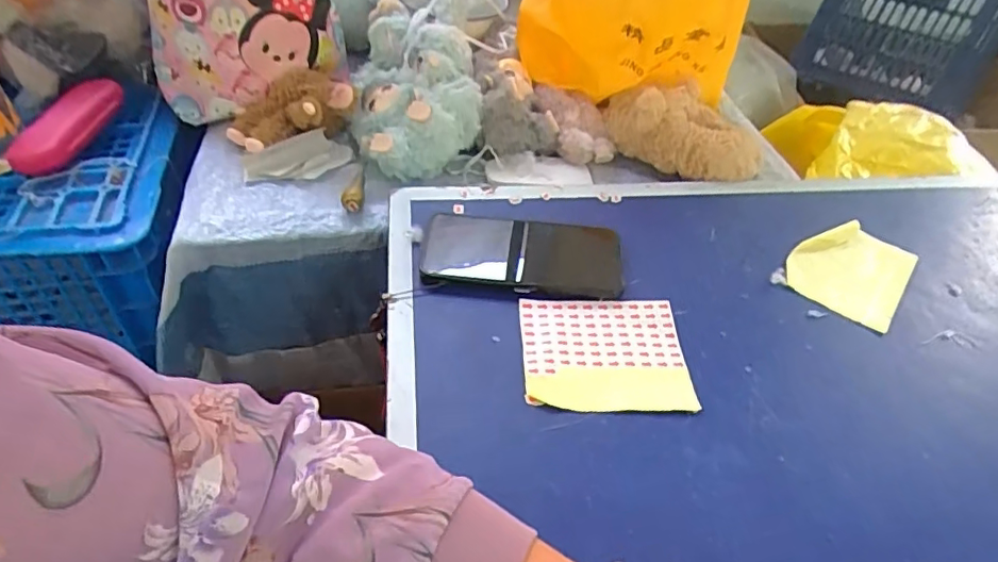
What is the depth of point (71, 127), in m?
0.566
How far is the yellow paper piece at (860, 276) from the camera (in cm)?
52.3
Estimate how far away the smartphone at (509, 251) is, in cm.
50.9
